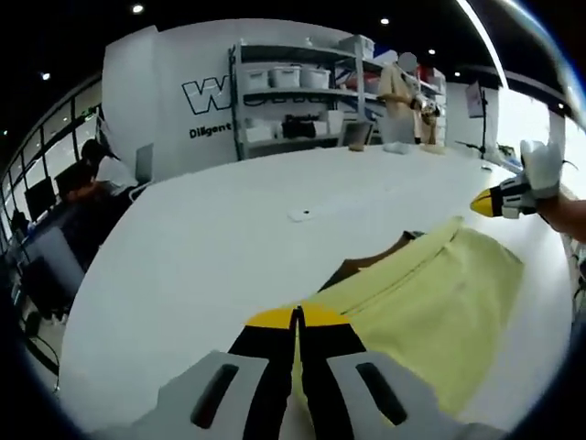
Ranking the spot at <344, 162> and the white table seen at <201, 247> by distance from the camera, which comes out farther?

the spot at <344, 162>

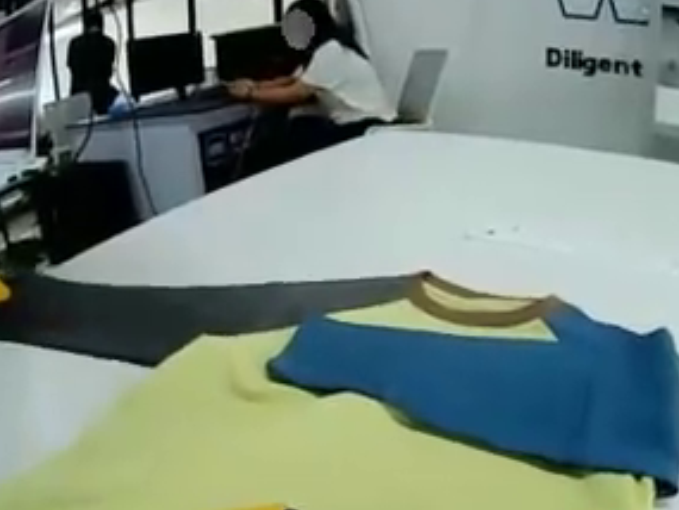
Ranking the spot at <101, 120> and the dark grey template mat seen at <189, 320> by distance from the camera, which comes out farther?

the spot at <101, 120>

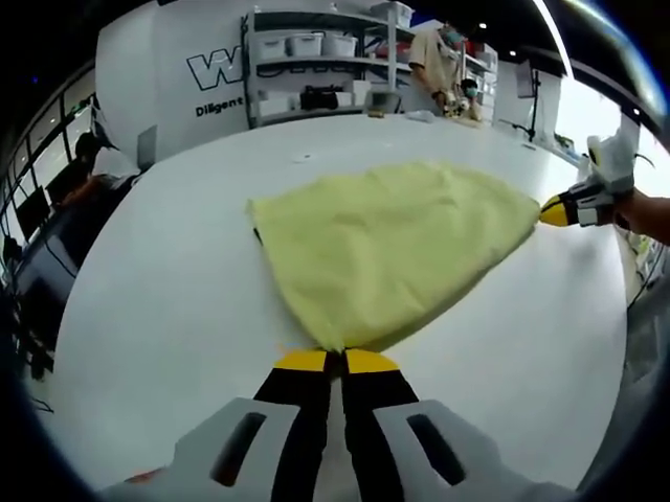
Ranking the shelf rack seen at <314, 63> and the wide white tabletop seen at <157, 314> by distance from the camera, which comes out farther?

the shelf rack

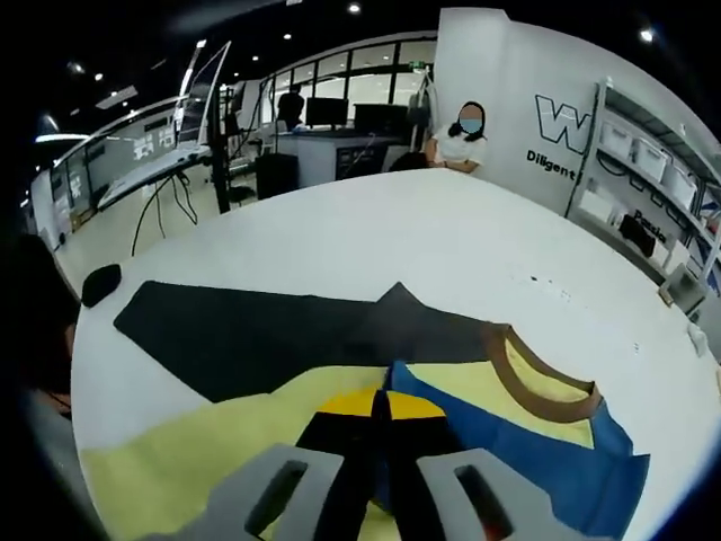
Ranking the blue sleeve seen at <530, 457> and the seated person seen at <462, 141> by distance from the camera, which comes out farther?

the seated person

